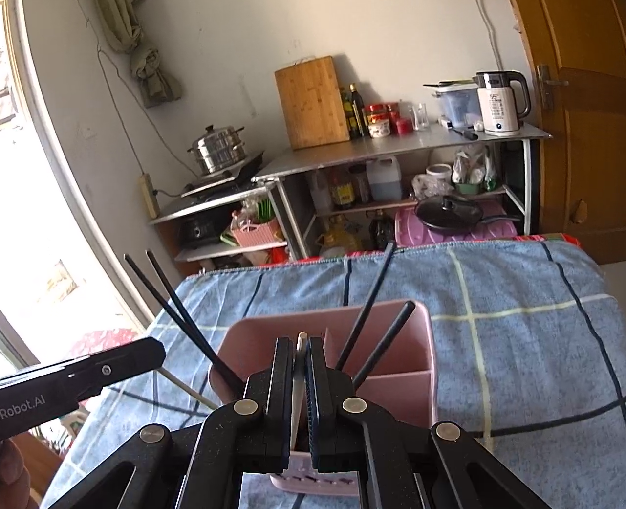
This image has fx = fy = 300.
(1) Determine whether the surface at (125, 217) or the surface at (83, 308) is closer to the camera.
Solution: the surface at (125, 217)
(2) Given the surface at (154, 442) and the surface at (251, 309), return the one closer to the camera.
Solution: the surface at (154, 442)
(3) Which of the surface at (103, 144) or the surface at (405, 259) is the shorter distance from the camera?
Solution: the surface at (405, 259)
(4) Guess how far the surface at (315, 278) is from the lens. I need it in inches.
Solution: 19.3 inches
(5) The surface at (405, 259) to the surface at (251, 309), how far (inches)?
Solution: 10.2 inches
